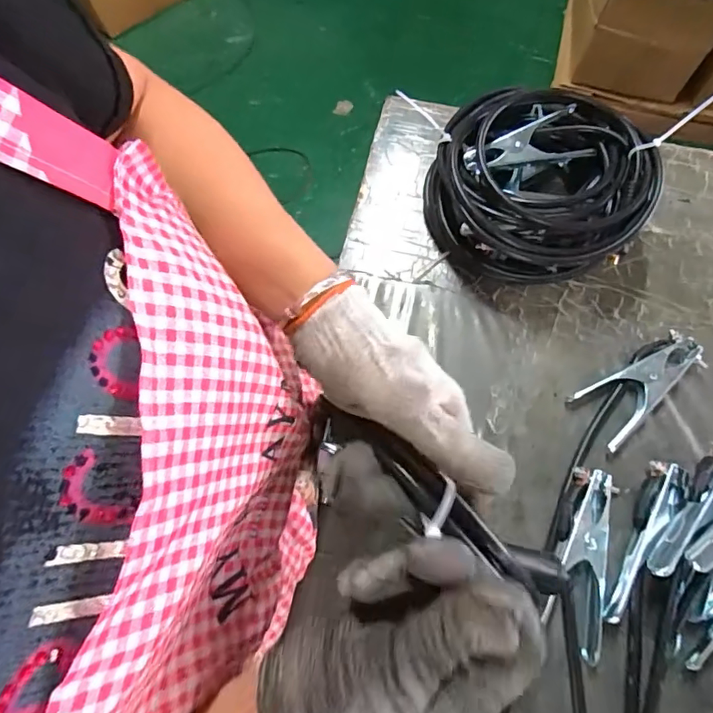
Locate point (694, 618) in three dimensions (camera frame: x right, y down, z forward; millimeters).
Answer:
(266, 197, 433)

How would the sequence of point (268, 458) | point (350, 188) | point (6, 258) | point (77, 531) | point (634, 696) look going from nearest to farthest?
point (6, 258) < point (77, 531) < point (268, 458) < point (634, 696) < point (350, 188)

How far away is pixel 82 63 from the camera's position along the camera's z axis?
9.62 inches

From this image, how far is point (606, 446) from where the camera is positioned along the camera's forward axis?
1.558 feet

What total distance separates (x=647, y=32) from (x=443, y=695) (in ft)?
4.59

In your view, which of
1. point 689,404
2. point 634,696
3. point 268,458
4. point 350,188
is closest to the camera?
point 268,458

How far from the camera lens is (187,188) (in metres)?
0.30

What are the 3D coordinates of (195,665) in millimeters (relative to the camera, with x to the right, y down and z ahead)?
(-72, 137, 282)

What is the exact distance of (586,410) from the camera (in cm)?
48.6

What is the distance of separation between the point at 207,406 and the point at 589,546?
1.168 feet

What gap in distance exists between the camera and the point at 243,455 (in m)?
0.27

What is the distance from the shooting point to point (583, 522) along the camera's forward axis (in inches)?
17.62

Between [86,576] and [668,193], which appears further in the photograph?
[668,193]

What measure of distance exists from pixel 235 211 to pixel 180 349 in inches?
4.80

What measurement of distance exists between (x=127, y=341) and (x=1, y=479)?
5.5cm

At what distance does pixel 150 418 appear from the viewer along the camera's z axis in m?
0.21

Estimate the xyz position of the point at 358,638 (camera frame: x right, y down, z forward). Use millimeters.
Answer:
(3, 117, 256)

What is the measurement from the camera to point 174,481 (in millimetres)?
220

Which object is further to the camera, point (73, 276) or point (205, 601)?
point (205, 601)

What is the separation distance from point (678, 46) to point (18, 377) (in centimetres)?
146.9

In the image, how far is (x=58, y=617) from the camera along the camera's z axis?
0.20m

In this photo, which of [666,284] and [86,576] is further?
[666,284]

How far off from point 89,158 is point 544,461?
0.42 metres
